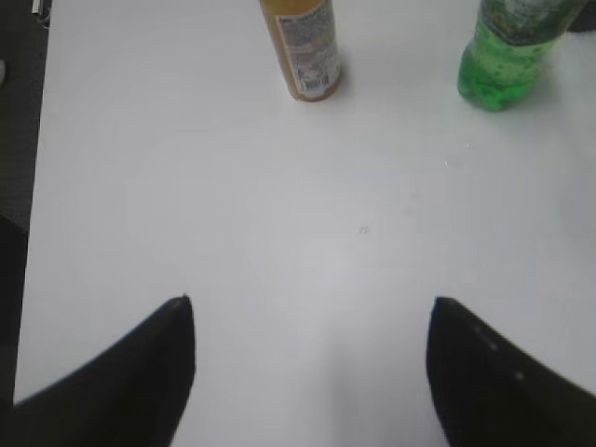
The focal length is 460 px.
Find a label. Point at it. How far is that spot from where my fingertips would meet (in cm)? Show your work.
Where the fingertips would meet: pixel (309, 332), depth ≈ 12.0 cm
Label: pixel (307, 33), depth ≈ 32.0 cm
Ahead = object depth - fingertip depth = 32.0 - 12.0 = 20.0 cm
Right of the fingertips ≈ 0.3 cm
Down from the fingertips ≈ -15.5 cm
Total distance = √(ahead² + right² + down²) = √(20.0² + 0.3² + (-15.5)²) = 25.3 cm
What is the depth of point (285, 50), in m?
0.346
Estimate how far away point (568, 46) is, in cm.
39.4
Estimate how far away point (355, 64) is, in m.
0.428
